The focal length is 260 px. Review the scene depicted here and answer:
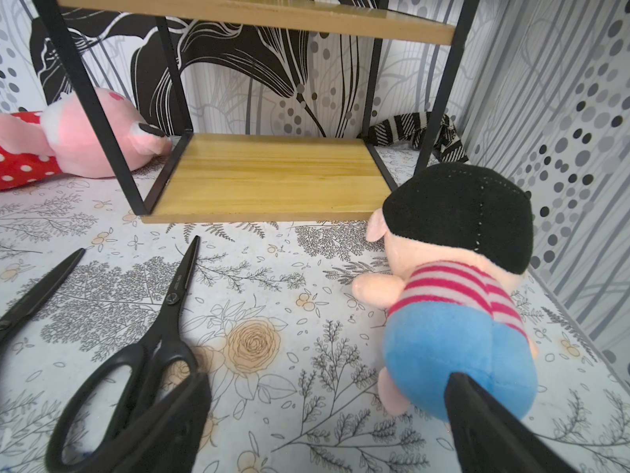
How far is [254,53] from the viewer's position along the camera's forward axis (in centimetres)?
40.6

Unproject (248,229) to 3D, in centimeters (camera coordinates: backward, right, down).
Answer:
(-28.7, -7.0, -0.7)

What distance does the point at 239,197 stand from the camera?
313mm

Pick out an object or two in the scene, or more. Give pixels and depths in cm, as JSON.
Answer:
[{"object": "black cap", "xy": [459, 211], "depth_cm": 17.9}]

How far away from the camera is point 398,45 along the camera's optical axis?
40.8 cm

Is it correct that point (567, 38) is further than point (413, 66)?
No

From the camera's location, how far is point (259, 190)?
1.066ft

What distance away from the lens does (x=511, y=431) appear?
65mm

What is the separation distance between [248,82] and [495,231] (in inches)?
16.08

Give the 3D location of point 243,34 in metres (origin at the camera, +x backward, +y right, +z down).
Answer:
(-0.393, -0.105, -0.275)

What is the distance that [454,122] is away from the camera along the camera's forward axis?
0.454 metres

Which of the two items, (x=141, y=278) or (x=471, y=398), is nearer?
(x=471, y=398)

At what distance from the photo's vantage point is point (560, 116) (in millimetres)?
301

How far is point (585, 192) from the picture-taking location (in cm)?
27.3

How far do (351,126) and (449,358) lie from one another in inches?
16.56

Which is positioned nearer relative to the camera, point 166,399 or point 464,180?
point 166,399

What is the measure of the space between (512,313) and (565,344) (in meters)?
0.118

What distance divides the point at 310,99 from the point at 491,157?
0.308 m
